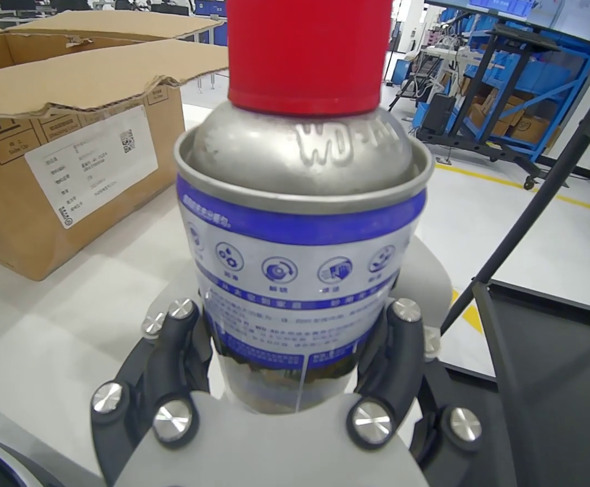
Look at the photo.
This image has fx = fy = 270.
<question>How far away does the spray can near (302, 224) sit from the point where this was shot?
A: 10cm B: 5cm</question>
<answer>B</answer>
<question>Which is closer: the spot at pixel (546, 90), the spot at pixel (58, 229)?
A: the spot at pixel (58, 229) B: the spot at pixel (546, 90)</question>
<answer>A</answer>
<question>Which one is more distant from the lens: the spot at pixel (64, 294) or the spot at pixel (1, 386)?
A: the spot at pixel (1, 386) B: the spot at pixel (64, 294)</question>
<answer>B</answer>
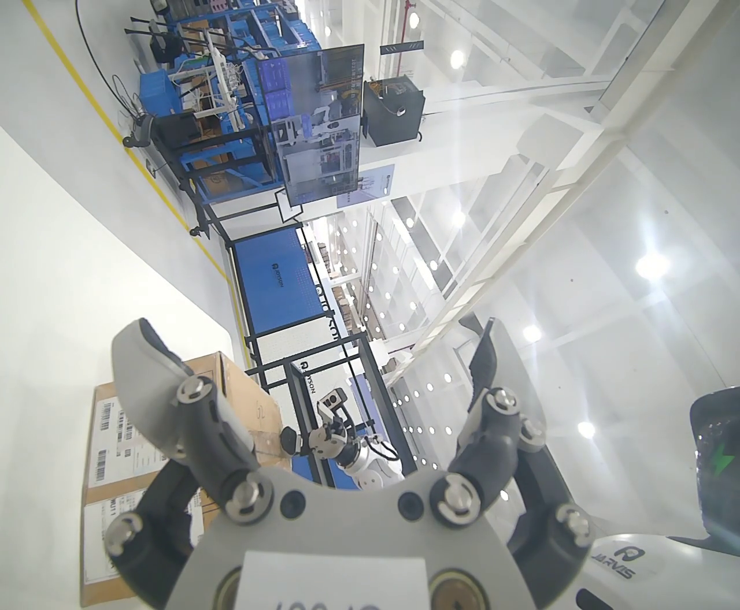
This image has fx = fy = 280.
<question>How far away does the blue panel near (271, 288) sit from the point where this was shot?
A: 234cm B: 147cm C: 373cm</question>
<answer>C</answer>
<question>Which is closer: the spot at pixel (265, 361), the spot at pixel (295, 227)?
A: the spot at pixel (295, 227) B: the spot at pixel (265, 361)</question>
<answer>B</answer>
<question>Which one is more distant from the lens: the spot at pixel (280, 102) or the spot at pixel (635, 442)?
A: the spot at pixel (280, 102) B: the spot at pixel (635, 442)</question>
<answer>B</answer>
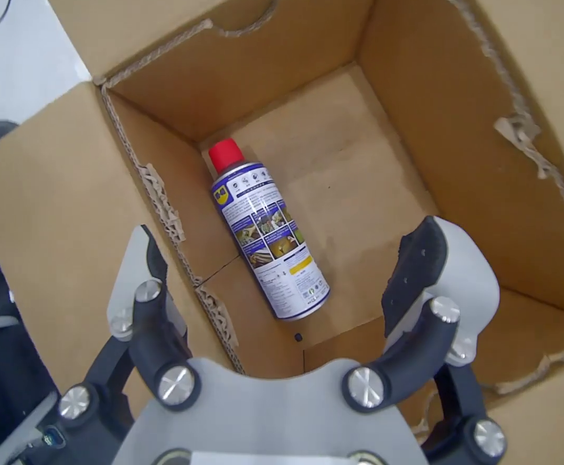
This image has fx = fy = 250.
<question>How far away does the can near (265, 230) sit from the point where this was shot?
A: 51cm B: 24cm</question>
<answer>B</answer>
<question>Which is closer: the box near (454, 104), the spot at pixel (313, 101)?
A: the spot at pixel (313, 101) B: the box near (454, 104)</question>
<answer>B</answer>
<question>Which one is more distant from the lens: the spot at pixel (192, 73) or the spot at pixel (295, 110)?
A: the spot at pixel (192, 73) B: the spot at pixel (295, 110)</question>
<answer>B</answer>
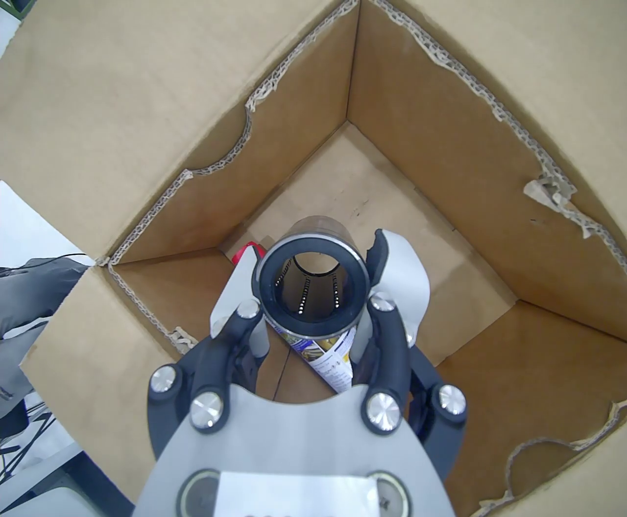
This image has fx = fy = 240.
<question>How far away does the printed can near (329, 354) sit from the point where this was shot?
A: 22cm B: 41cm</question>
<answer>A</answer>
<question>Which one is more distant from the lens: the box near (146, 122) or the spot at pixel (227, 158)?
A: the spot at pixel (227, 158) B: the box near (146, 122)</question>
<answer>A</answer>
